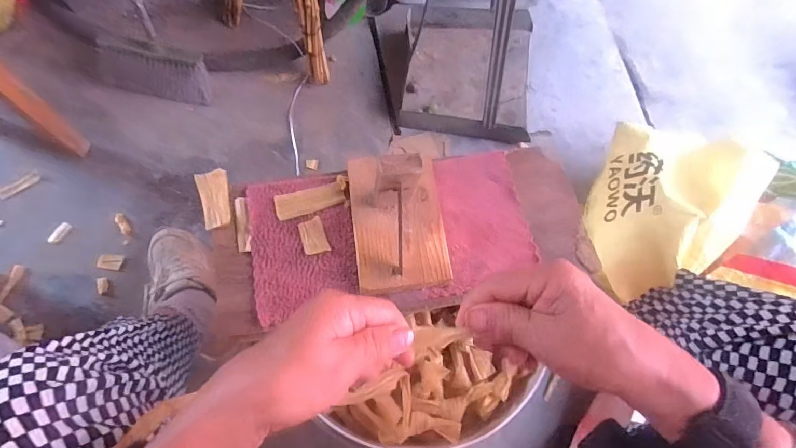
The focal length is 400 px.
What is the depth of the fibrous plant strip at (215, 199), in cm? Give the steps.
Edges: (209, 171), (221, 227)
True size ≈ 5.9 cm
Apparent size = √((221 - 209)² + (227 - 171)²) = 57 px
Depth = focal length · true size / apparent size = 400 · 5.9 / 57 = 41.4 cm
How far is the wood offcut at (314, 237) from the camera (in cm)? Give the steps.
Edges: (307, 220), (319, 254)
True size ≈ 3.6 cm
Apparent size = √((319 - 307)² + (254 - 220)²) = 36 px
Depth = focal length · true size / apparent size = 400 · 3.6 / 36 = 40.0 cm
